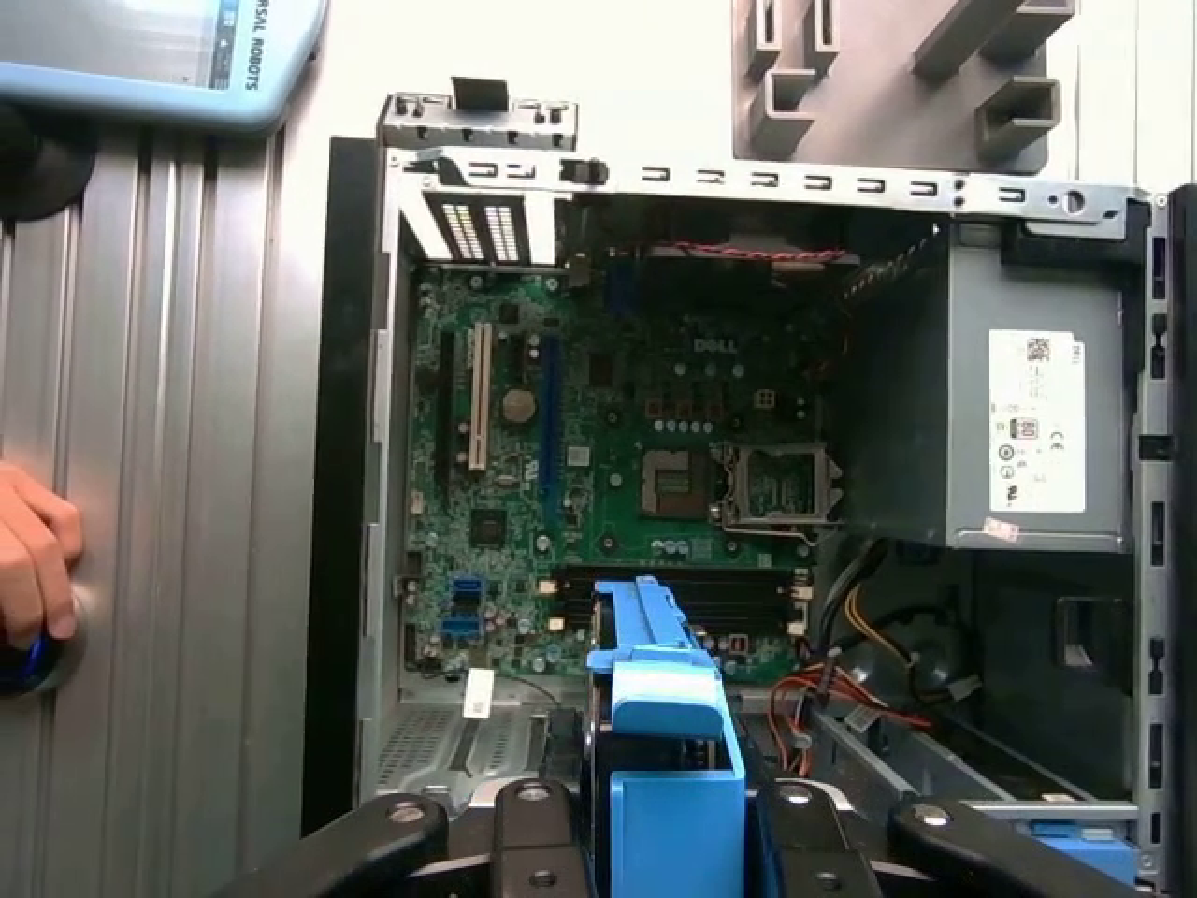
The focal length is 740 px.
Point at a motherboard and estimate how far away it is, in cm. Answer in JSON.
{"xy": [621, 425], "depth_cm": 44.4}
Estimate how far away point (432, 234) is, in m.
0.396
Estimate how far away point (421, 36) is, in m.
0.462
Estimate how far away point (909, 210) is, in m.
0.298
